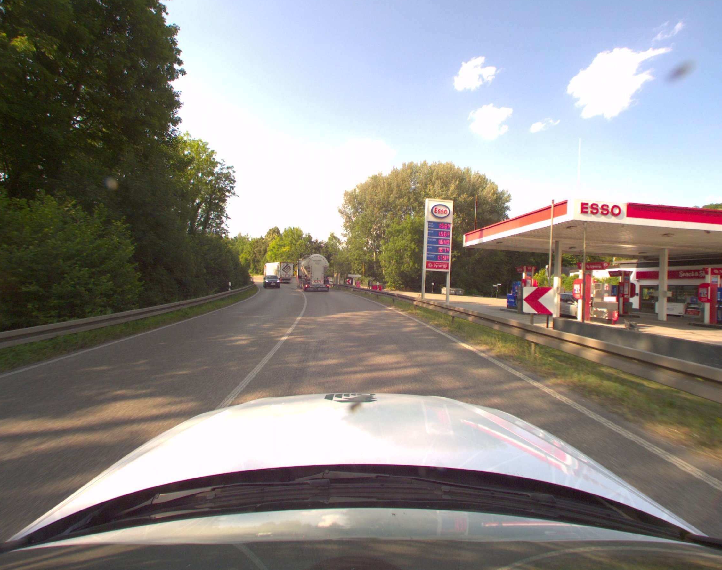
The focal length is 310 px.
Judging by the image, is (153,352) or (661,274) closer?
(153,352)

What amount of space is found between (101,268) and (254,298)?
533 inches

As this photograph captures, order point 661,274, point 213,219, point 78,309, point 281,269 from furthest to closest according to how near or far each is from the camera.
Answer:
point 281,269
point 213,219
point 661,274
point 78,309

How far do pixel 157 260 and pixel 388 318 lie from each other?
12.9m

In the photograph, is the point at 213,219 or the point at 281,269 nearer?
the point at 213,219

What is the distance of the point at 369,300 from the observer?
2023cm

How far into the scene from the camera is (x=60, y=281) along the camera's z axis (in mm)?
8283

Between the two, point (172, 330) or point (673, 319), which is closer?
point (172, 330)

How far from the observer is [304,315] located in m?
12.5

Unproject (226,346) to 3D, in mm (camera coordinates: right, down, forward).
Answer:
(-3043, 1374, 6902)

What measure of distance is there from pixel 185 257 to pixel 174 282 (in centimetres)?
142

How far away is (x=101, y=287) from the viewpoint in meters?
8.60

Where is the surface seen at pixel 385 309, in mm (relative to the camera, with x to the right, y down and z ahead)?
(1085, 1128, 14619)

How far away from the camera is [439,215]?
19.9 meters

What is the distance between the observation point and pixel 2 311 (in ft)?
22.4

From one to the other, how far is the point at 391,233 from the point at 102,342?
57903 mm

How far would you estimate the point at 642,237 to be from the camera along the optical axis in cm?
1794

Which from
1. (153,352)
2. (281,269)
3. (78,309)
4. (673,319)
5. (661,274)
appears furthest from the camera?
(281,269)

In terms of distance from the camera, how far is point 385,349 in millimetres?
6604

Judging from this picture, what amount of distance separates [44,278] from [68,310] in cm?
105

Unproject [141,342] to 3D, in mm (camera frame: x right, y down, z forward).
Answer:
(-5304, 1378, 7244)

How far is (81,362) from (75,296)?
4.32m

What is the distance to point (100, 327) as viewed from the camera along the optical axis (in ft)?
25.6
